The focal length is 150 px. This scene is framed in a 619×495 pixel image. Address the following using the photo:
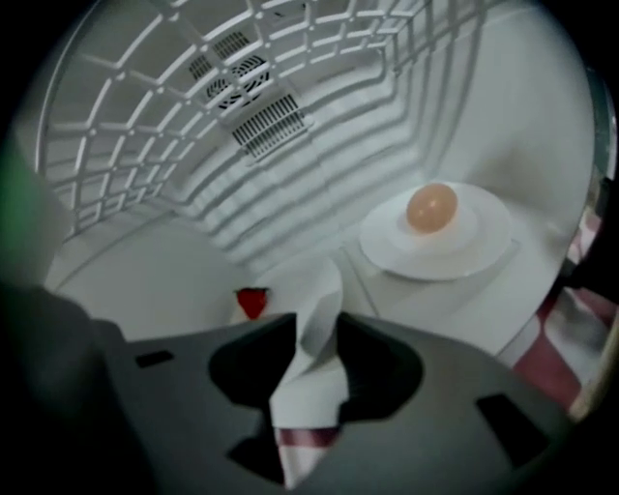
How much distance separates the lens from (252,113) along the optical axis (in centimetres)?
13.4

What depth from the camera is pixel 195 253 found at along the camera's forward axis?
0.562 ft

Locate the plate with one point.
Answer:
[485, 252]

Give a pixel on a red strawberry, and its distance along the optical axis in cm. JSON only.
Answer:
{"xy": [251, 303], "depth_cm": 15.4}

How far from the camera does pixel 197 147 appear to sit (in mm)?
130

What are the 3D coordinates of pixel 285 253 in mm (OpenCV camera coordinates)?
(-41, 15, 230)

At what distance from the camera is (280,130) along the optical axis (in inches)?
5.90

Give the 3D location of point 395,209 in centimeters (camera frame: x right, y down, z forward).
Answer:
(10.3, -4.3, 16.3)

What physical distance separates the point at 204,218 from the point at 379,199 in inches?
10.37

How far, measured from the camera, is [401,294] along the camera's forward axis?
9.6 cm

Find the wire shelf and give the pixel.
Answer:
(146, 125)

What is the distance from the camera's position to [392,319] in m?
0.09

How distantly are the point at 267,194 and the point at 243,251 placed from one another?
10.1 centimetres

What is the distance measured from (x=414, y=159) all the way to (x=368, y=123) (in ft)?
0.28

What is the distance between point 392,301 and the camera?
0.319 feet

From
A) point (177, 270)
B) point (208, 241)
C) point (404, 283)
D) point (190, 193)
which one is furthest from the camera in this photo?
point (208, 241)

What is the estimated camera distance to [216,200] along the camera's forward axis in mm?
182

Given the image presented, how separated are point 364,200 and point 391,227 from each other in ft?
0.22

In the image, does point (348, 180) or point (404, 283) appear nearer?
point (404, 283)

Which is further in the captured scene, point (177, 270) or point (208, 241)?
point (208, 241)
